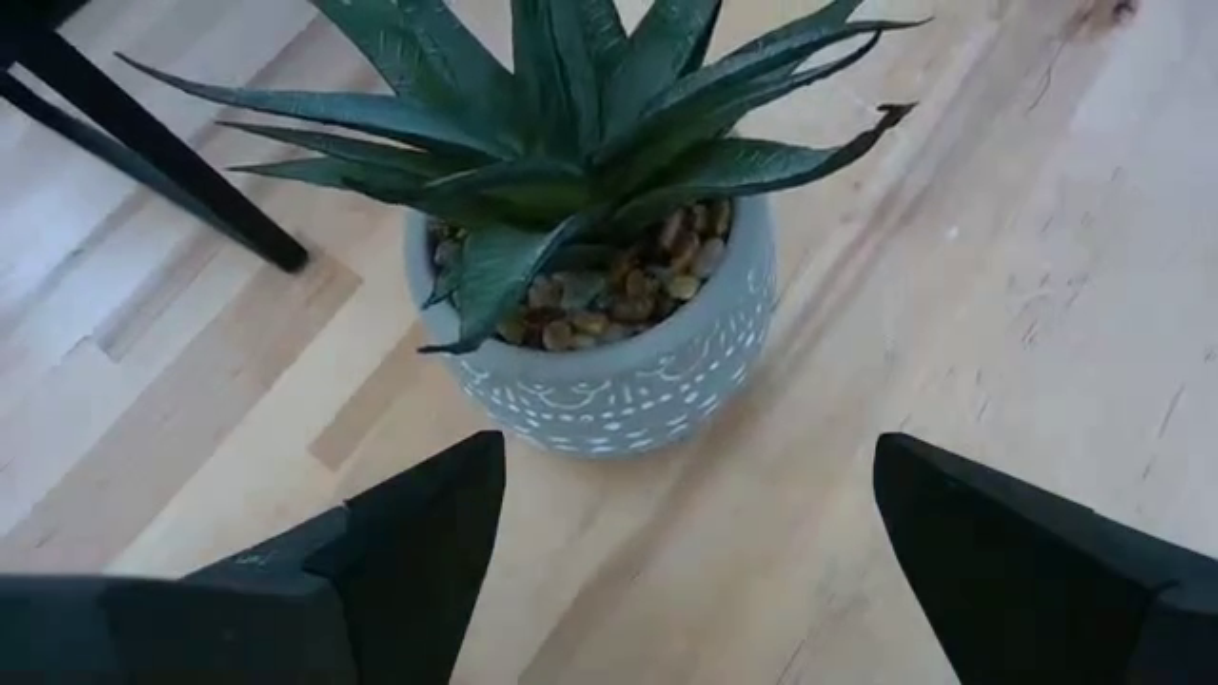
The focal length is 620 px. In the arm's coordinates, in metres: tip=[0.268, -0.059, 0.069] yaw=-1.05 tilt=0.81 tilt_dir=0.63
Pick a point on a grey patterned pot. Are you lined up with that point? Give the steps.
Grey patterned pot: at (609, 352)
Where the gripper would land, going straight down: (682, 530)
Gap right in the image ≈ -0.012 m
Gap up in the image ≈ 0.025 m
Image right, in the arm's axes = (cos(yaw), sin(yaw)) = (cos(-1.05), sin(-1.05)) = (0.498, -0.867)
Image up, in the arm's axes = (-sin(yaw), cos(yaw)) = (0.867, 0.498)
Move = gap right * image right + gap up * image up = -0.012 * (0.498, -0.867) + 0.025 * (0.867, 0.498) = (0.016, 0.023) m
Target = tip + move = (0.268, -0.059) + (0.016, 0.023) = (0.284, -0.036) m
Length of the move = sqrt(0.016^2 + 0.023^2) = 0.028 m
Lined up (within 0.02 m)? 0.028 >= 0.02, so no
